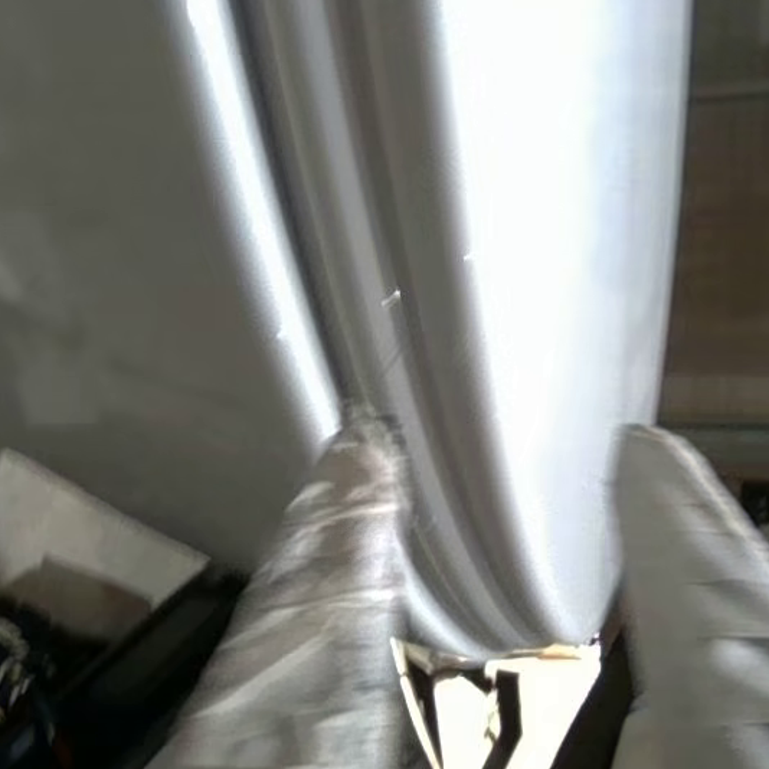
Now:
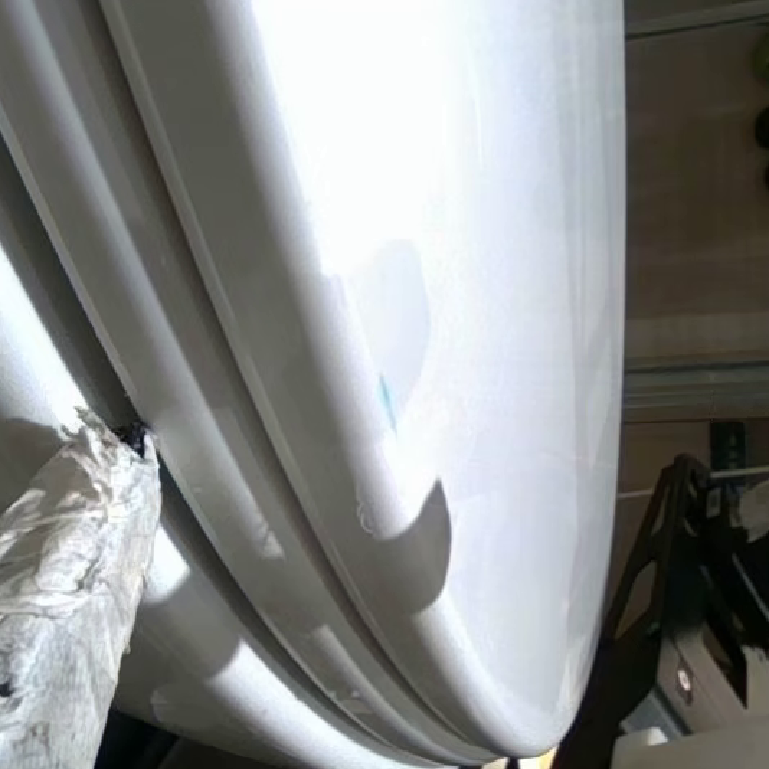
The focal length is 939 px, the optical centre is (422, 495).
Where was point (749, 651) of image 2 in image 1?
hidden
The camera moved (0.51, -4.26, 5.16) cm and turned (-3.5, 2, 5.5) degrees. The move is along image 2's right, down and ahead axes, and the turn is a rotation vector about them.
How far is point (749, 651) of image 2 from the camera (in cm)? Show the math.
Same point in image 1: hidden, so can't triangulate
Depth: about 61.9 cm
